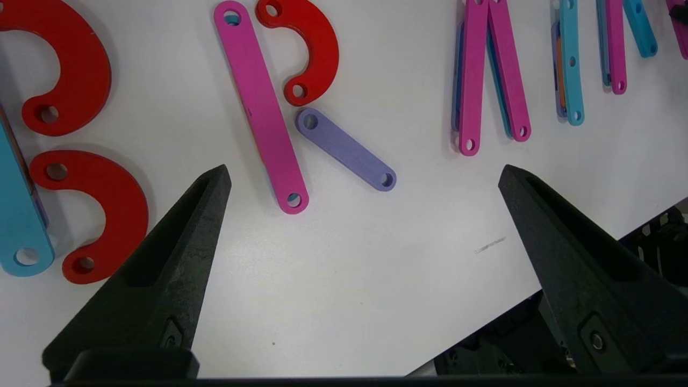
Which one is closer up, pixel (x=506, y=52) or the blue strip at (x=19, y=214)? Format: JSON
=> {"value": "blue strip at (x=19, y=214)"}
